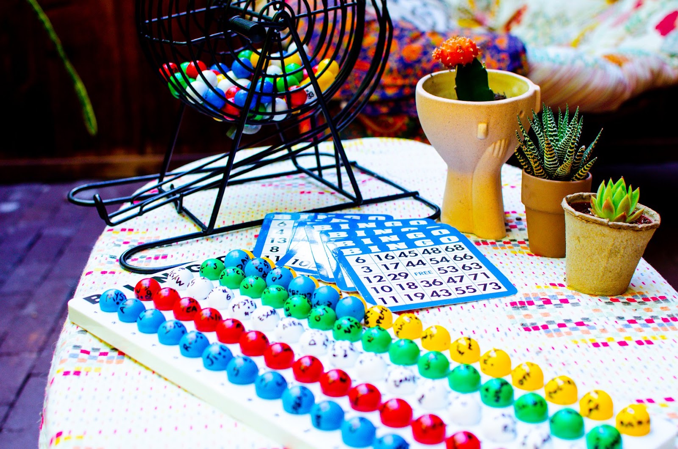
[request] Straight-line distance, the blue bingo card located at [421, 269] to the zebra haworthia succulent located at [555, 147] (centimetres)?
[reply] 14 cm
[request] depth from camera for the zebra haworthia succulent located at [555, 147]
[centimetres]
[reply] 74 cm
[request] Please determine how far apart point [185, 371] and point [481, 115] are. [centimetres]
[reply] 32 cm
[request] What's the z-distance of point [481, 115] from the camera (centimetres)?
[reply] 76 cm
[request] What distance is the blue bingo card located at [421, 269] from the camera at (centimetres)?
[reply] 75 cm
